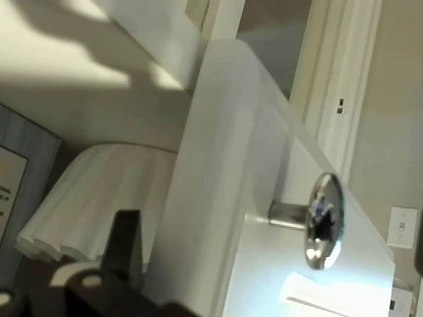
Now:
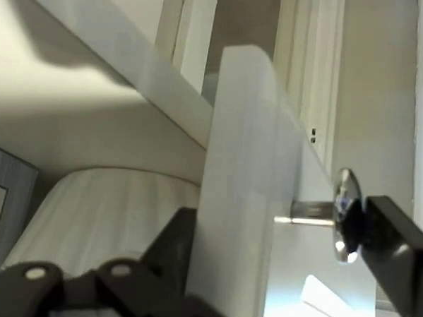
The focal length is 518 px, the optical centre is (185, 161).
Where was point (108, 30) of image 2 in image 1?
[149, 12]
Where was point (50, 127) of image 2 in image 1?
[77, 103]
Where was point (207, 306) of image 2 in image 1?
on the gripper
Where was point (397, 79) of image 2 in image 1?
out of view
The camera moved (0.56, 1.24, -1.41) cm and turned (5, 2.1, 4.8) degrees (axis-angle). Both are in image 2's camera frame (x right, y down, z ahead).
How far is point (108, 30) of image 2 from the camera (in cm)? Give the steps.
Match in image 1: (149, 12)
Lens distortion: small
With the camera's turn undone = (149, 12) rotated by (-5, -2.1, -4.8) degrees = (121, 64)
Disparity in y = 64 - 30 = 34 px
Pixels from centre = 64 - 161 = -97 px
Depth = (focal length × move down - pixels from centre × move ahead) / disparity = (518 × 1.24 - (-97) × (-1.41)) / 34 = (642.32 - 136.77) / 34 = 505.55 / 34 = 14.9 cm
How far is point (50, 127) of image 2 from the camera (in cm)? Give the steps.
Match in image 1: (77, 103)
Lens distortion: small
With the camera's turn undone = (77, 103) rotated by (-5, -2.1, -4.8) degrees = (55, 158)
Disparity in y = 158 - 127 = 31 px
Pixels from centre = 158 - 161 = -3 px
Depth = (focal length × move down - pixels from centre × move ahead) / disparity = (518 × 1.24 - (-3) × (-1.41)) / 31 = (642.32 - 4.23) / 31 = 638.09 / 31 = 20.6 cm
